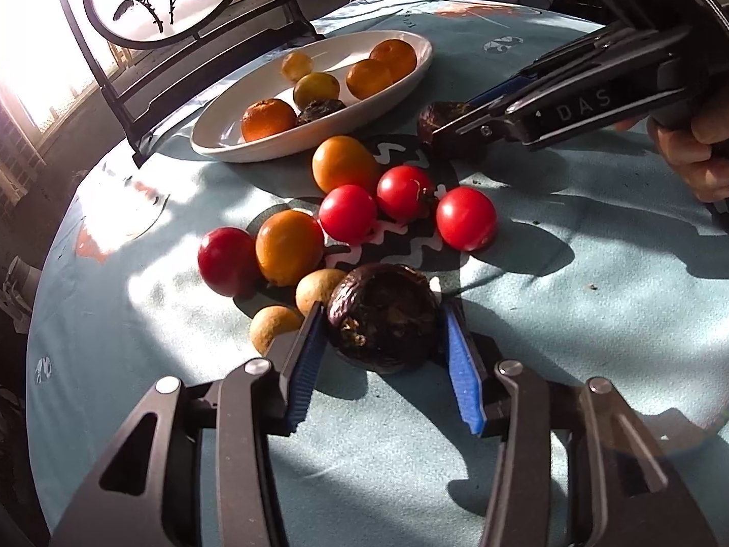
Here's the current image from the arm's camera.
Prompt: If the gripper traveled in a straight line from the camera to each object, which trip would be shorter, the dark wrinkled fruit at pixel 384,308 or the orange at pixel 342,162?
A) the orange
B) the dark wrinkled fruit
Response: B) the dark wrinkled fruit

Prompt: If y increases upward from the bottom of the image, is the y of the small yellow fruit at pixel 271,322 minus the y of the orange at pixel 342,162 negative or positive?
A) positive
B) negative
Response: B) negative

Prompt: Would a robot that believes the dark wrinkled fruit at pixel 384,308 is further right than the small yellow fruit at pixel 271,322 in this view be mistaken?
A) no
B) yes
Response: A) no

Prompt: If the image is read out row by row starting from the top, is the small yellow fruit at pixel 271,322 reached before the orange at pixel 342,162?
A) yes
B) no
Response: B) no

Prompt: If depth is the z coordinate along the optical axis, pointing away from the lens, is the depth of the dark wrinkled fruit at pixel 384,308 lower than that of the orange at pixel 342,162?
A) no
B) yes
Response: B) yes

